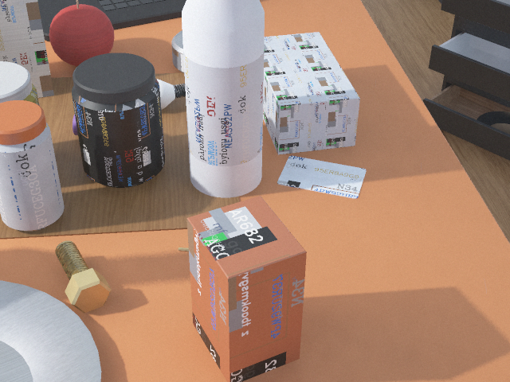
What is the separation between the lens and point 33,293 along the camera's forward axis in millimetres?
666

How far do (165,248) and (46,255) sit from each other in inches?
4.35

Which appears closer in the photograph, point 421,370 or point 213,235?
point 213,235

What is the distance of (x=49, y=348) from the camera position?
2.049 ft

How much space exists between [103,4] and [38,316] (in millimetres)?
615

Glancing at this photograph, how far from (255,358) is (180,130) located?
36.1cm

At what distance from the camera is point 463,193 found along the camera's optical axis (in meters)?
0.806

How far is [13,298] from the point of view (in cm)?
66.4

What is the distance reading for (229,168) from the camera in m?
0.772

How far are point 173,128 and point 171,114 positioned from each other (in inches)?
1.16

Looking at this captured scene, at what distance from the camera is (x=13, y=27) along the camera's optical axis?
88.3cm

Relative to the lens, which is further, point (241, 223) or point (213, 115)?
point (213, 115)

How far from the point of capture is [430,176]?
0.829 metres

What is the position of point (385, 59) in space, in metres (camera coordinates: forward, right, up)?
(1.035, 0.174, 0.176)

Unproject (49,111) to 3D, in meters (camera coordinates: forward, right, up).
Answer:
(0.921, -0.244, 0.094)

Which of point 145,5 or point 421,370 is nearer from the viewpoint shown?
point 421,370

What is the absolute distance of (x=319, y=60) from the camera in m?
0.899

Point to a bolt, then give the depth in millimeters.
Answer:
(82, 279), 657 millimeters
